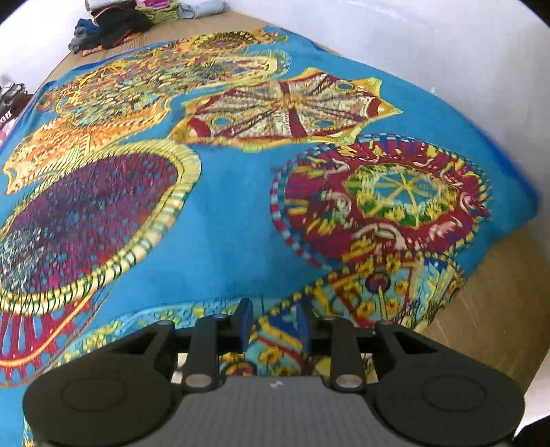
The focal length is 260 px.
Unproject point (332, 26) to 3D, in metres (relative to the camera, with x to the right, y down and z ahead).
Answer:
(0.152, -0.566, 0.489)

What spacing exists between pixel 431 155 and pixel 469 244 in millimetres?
132

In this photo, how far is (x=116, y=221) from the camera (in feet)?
0.639

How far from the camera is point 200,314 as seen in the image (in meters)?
0.165

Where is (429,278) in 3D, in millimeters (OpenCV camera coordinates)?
(136, 32, 197)

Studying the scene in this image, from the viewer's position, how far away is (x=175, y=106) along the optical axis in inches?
11.50

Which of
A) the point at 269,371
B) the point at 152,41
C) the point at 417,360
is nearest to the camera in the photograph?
the point at 417,360

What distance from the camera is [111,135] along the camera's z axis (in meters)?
0.258

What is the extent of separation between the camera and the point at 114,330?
0.492 ft

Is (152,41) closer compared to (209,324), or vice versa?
(209,324)

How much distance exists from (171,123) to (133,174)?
0.297ft

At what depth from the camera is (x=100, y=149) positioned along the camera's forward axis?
24.2 cm

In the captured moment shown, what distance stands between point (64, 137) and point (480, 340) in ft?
1.864

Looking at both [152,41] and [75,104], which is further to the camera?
[152,41]

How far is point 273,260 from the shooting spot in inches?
7.54

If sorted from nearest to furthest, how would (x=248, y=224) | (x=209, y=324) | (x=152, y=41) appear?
(x=209, y=324) → (x=248, y=224) → (x=152, y=41)

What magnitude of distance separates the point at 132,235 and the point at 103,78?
1.499 ft

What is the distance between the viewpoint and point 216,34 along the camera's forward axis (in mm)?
502

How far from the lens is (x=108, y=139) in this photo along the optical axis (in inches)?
9.94

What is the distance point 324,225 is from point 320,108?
188 millimetres

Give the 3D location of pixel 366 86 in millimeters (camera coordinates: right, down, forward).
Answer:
(156, -263, 360)

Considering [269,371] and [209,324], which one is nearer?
[209,324]

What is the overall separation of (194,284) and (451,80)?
1.715 ft
